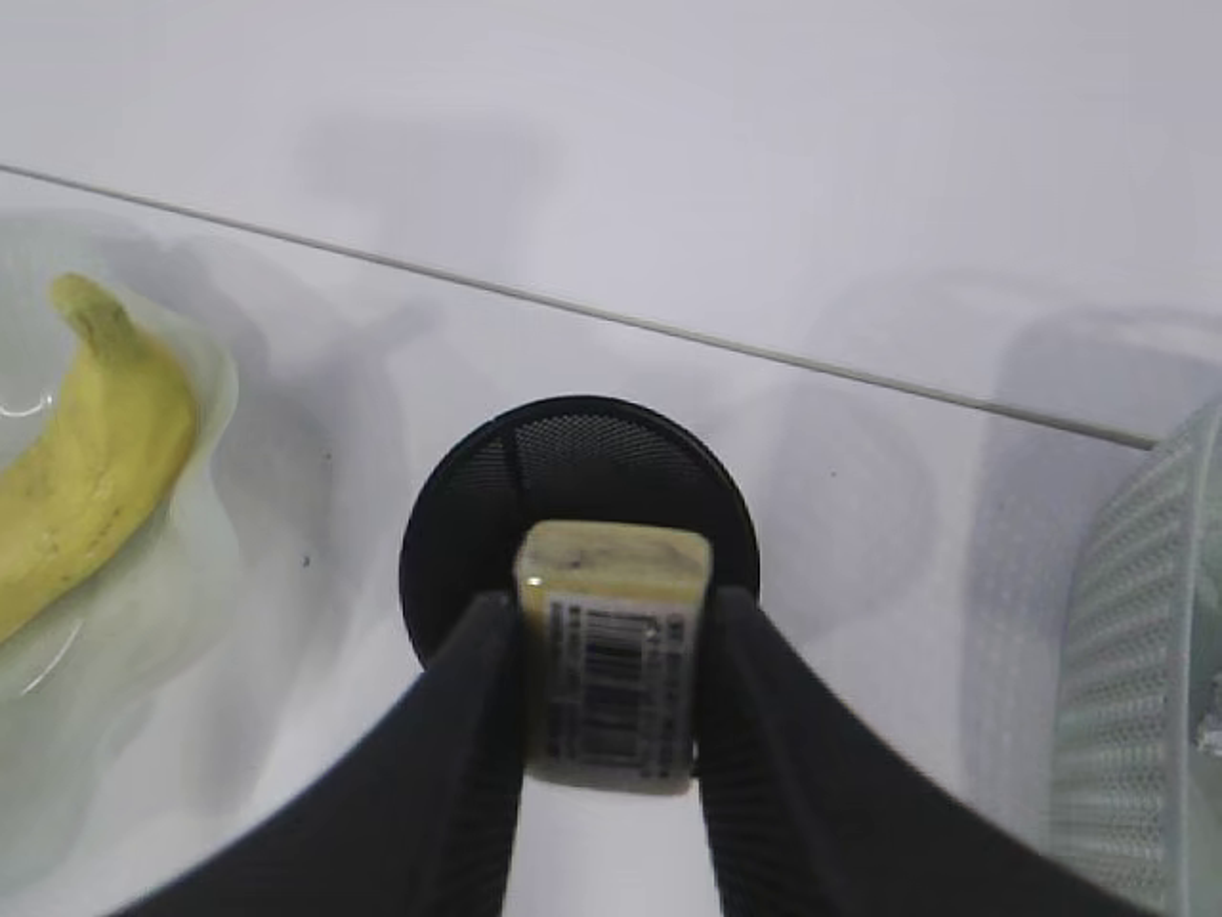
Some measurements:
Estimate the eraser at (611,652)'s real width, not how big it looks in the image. 1.9 cm
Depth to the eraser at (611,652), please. 10.7 cm
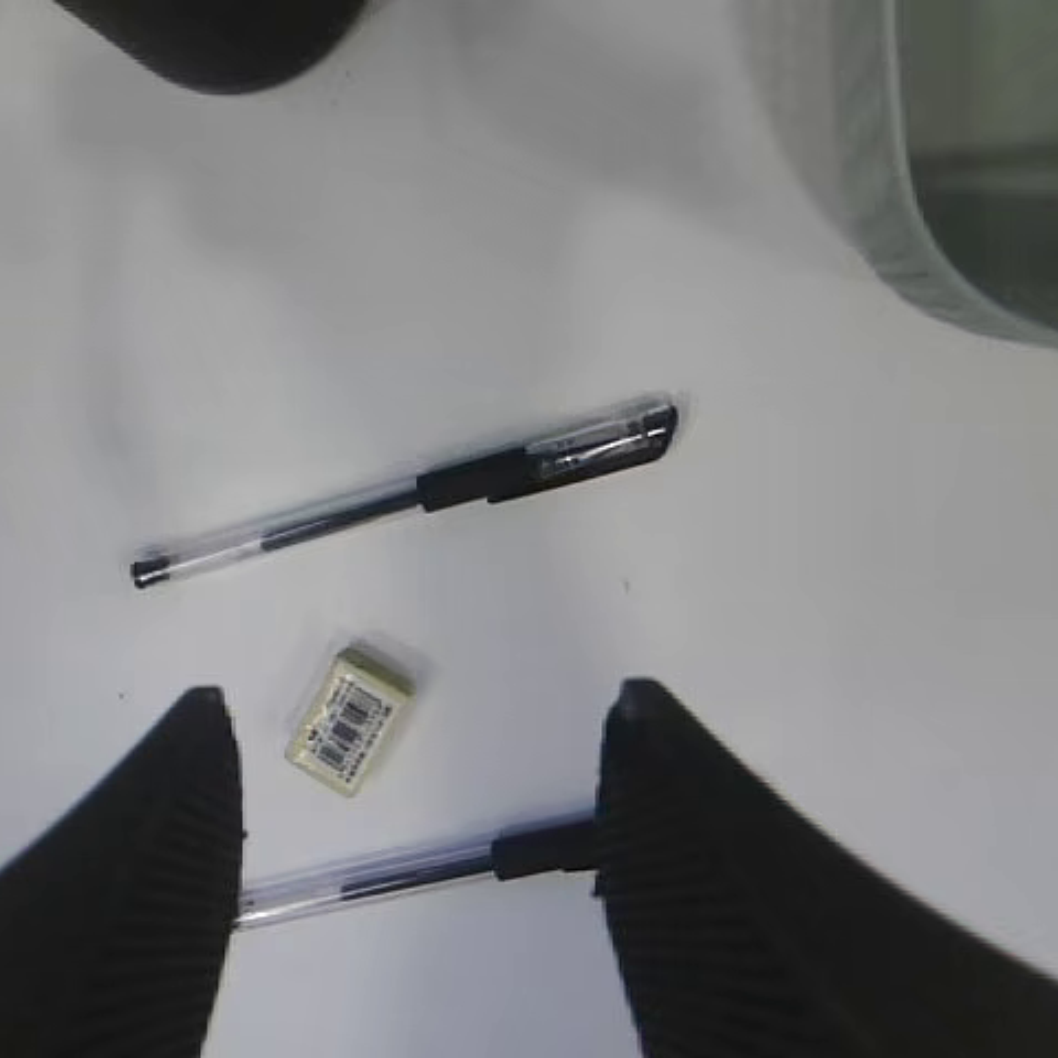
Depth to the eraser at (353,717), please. 28.3 cm
